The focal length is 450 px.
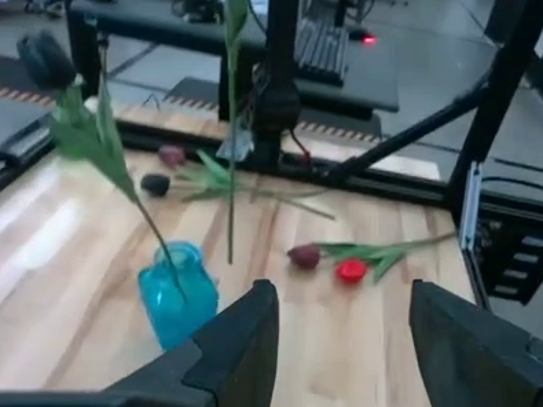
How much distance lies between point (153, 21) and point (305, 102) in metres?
0.393

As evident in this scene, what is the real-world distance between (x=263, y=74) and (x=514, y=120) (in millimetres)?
3504

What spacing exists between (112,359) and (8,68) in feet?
10.970

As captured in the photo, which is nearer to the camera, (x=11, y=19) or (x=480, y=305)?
(x=480, y=305)

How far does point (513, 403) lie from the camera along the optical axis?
0.059 meters

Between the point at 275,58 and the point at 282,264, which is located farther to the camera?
the point at 275,58

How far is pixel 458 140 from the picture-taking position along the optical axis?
321.9cm

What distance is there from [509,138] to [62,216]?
133.28 inches

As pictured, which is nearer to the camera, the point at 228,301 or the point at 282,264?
the point at 228,301

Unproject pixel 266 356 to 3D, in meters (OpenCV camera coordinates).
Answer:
(-0.001, 0.030, 0.086)

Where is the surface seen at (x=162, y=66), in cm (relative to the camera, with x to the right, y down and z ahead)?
(-82.9, -105.5, 355.7)

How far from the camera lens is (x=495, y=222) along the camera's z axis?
0.810 metres

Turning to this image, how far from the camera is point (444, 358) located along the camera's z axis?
8.2cm

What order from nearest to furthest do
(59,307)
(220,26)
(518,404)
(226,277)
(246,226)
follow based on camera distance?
1. (518,404)
2. (59,307)
3. (226,277)
4. (246,226)
5. (220,26)

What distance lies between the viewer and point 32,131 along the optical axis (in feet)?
8.388

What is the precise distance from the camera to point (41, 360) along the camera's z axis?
0.479 m

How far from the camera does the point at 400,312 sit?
0.588 meters

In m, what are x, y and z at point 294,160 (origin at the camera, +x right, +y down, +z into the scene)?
(0.047, -0.082, 0.852)

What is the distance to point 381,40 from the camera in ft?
4.876

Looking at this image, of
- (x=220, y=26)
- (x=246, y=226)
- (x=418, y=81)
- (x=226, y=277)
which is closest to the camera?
(x=226, y=277)

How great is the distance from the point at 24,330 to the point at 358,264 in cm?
42.1

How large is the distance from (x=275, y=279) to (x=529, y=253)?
1.761 ft

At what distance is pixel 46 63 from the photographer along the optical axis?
349 millimetres
